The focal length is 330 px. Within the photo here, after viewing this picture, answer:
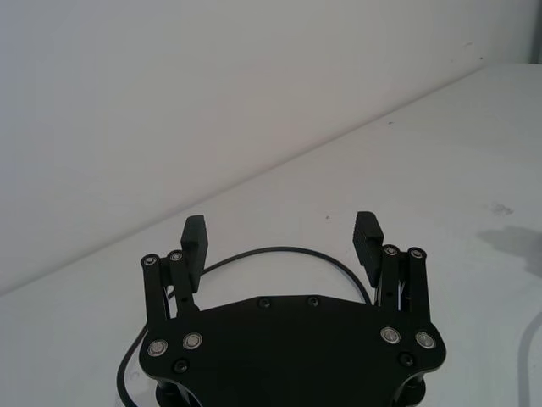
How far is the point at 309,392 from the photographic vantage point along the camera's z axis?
0.285ft

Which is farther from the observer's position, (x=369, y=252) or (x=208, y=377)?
(x=369, y=252)

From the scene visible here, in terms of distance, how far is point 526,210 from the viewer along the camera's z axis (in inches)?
14.53

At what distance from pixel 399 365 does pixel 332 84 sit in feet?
1.798

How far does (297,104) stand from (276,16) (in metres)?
0.133

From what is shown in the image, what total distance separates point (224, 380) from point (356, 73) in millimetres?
602

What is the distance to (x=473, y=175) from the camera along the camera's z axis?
443 mm

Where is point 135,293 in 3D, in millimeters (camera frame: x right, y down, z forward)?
(-157, 103, 385)

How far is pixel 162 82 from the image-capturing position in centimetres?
41.4

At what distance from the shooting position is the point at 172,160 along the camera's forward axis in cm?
45.3

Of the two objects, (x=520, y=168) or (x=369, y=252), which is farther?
(x=520, y=168)

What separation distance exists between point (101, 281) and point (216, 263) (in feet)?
0.502

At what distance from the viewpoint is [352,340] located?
0.100 metres

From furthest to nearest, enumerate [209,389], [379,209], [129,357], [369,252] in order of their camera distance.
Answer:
1. [379,209]
2. [129,357]
3. [369,252]
4. [209,389]

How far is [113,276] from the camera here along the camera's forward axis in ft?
1.347

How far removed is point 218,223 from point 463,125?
1.495 ft

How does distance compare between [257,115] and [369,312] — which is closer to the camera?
[369,312]

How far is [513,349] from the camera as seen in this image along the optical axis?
0.794 ft

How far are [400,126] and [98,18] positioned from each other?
0.504 m

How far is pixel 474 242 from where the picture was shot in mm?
338

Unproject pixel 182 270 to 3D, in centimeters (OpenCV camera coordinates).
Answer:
(-3.7, 2.7, 14.0)

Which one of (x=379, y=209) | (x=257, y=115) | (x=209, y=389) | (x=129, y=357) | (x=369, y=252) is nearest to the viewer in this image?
(x=209, y=389)

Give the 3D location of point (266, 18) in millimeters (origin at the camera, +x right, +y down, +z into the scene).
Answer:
(-5, -264, 468)
